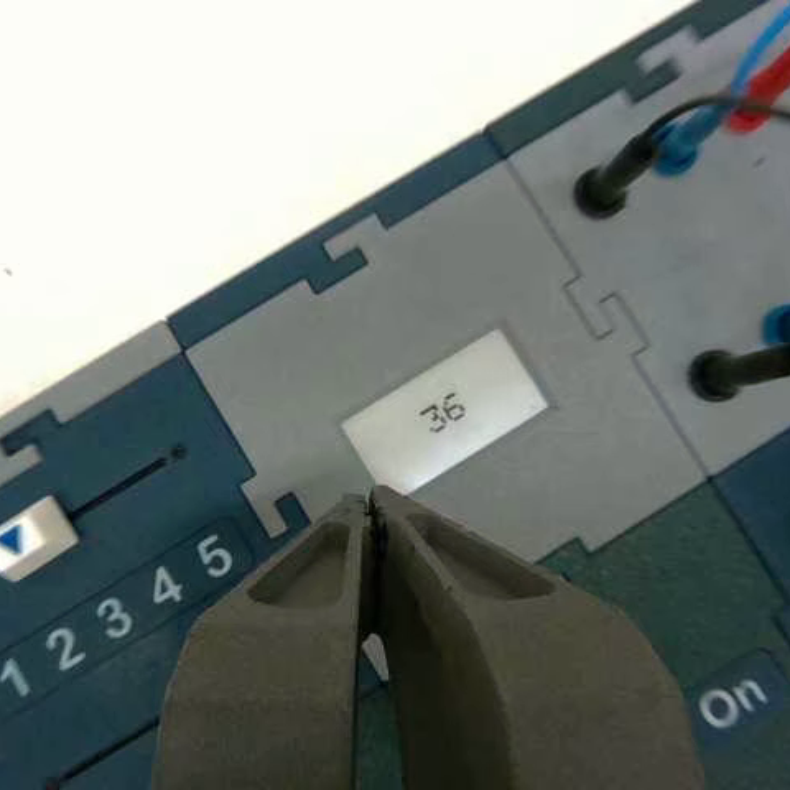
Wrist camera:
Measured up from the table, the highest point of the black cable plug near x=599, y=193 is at 114 mm.
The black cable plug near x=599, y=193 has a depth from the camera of 182 mm.
